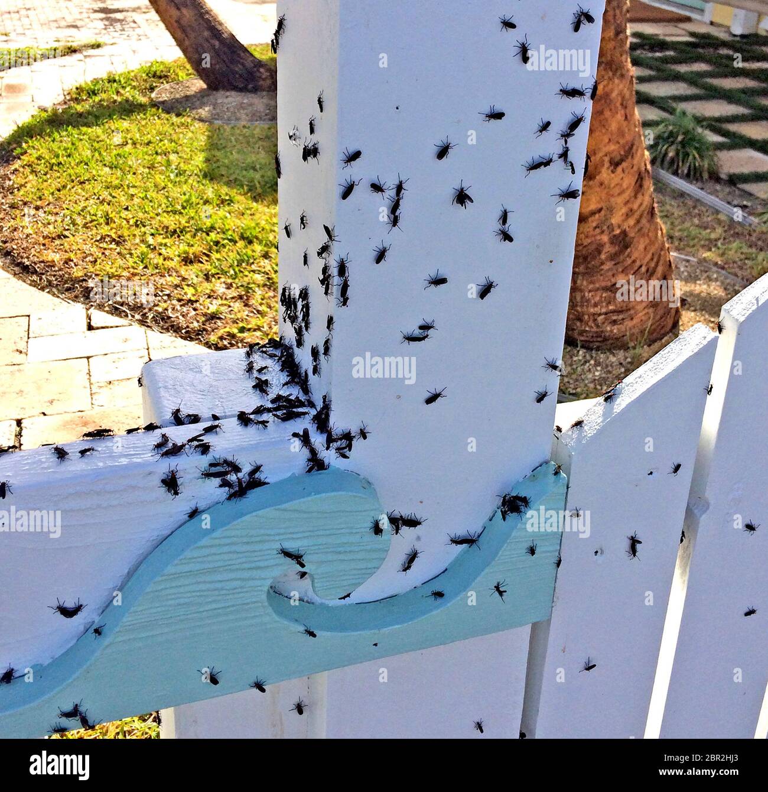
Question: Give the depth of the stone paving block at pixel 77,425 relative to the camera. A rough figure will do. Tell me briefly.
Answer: Roughly 7 feet.

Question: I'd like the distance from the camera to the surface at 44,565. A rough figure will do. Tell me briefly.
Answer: The camera is 4 feet from the surface at 44,565.

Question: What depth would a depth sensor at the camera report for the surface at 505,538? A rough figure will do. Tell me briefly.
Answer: The surface at 505,538 sits about 4 feet away.

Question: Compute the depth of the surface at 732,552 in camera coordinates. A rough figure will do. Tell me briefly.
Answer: That's 4 feet.

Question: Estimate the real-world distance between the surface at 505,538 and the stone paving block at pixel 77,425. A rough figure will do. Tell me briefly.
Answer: Just about 4 feet.

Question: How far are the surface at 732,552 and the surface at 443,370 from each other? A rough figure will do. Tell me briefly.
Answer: Looks like 1 foot.

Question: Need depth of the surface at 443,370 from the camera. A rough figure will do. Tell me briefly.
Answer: The camera is 4 feet from the surface at 443,370.

